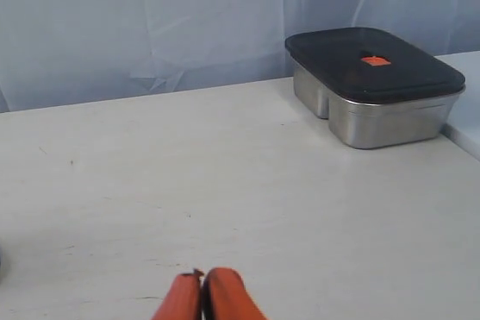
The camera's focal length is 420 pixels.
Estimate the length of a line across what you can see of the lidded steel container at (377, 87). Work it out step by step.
Actual size ~ 20.6 cm
Edges: (296, 96), (462, 74)
Size in the image = sqrt((462 - 296)**2 + (96 - 74)**2) = 167 px
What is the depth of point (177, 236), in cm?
39.2
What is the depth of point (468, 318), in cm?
30.2
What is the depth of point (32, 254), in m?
0.386
